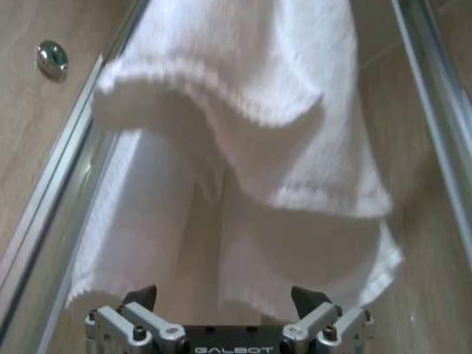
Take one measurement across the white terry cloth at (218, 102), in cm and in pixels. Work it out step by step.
Physical span ≈ 22.7 cm
Edge pixels: (95, 102), (357, 102)
Apparent span = 357 − 95 = 262 px
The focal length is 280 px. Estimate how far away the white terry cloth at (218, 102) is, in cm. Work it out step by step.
Depth = focal length × physical span / apparent span = 280 × 22.7 / 262 = 24.3 cm
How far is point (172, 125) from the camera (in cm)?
22.2
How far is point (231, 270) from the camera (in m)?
0.251
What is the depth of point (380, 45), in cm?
116.5
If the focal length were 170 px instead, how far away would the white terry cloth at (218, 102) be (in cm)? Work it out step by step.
Depth = focal length × physical span / apparent span = 170 × 22.7 / 262 = 14.7 cm
